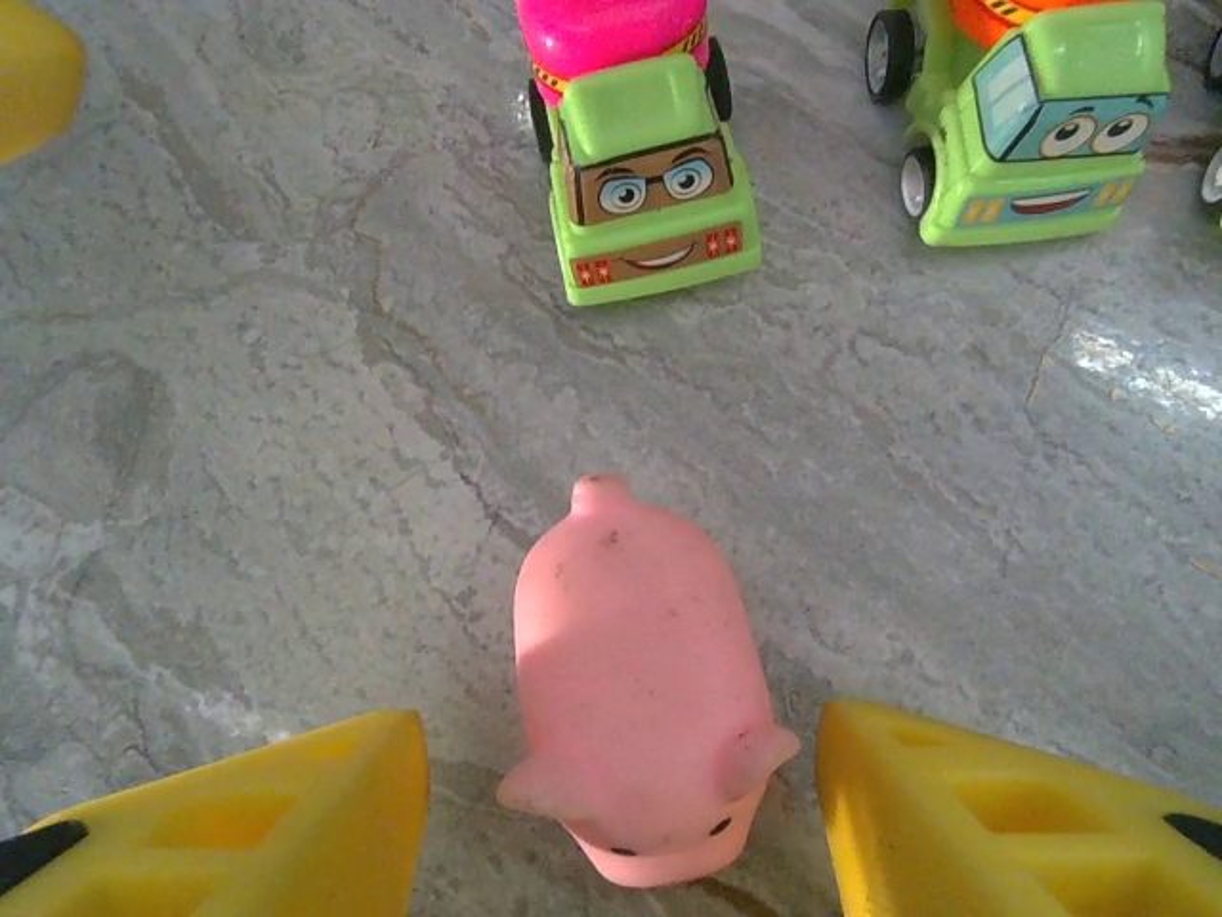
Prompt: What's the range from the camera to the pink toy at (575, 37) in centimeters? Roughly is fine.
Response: The depth is 9 cm.

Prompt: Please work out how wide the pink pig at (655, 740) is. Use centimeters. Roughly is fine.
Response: 3 cm or so.

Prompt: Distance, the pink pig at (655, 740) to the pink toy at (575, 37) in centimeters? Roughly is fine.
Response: ~9 cm

